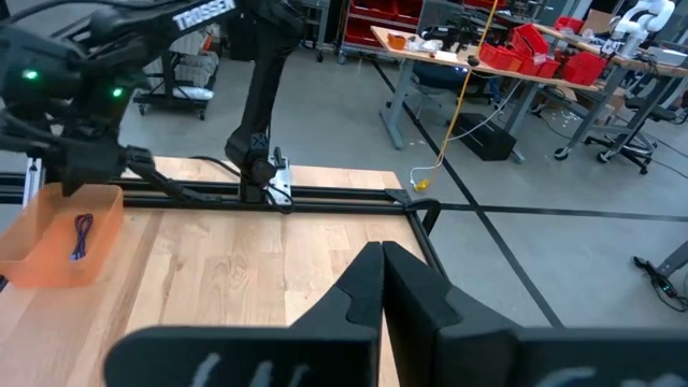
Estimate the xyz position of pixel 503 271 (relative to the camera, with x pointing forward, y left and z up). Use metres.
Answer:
(1.947, -0.887, -0.428)

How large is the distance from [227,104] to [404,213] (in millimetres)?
2394

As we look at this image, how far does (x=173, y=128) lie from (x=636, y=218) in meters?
3.500

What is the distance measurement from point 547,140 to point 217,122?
3163 millimetres

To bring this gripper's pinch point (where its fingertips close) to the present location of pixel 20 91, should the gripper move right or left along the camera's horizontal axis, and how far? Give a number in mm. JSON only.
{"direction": "left", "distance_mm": 363}

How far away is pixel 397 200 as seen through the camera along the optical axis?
33.04 inches

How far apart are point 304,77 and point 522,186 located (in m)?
2.341

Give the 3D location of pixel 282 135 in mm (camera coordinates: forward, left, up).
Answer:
(2636, 479, 447)

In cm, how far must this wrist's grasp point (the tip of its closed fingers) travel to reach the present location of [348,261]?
58.7

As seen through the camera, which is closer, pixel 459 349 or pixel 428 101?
pixel 459 349

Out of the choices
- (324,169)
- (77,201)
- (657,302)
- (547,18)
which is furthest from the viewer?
(547,18)

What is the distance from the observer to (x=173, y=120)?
96.96 inches

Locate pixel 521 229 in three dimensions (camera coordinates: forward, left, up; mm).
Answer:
(2280, -1160, -226)

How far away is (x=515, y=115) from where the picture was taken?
10.064 ft

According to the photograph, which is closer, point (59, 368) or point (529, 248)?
point (59, 368)

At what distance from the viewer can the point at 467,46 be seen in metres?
2.593

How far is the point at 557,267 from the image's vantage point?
205.4 cm

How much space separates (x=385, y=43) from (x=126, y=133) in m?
1.823

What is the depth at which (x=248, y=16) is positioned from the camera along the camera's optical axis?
1.801 feet

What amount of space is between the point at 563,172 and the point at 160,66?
130.97 inches

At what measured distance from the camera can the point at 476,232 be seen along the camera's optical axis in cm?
216.9

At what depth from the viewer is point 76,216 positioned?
0.630 metres

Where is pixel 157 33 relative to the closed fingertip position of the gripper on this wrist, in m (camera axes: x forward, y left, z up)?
(0.329, 0.249, 0.223)

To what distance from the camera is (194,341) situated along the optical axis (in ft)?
0.115

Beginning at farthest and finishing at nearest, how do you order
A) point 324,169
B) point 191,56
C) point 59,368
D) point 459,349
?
point 191,56 → point 324,169 → point 59,368 → point 459,349

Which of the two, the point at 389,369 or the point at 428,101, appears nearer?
the point at 389,369

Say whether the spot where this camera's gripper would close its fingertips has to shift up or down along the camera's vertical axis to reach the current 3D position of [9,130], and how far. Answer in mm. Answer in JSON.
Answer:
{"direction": "up", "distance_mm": 94}
